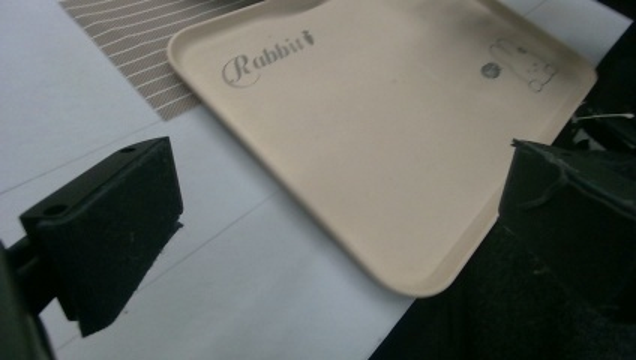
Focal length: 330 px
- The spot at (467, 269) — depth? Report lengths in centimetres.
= 22.9
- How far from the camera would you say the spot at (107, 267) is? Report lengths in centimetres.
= 6.3
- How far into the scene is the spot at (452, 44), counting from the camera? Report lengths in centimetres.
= 34.4
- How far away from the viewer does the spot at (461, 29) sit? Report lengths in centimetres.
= 36.4
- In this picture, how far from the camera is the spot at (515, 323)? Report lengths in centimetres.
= 21.0
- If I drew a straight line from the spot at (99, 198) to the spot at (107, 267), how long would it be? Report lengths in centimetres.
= 1.4
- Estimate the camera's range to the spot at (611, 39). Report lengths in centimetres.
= 43.1
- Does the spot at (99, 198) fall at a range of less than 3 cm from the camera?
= no
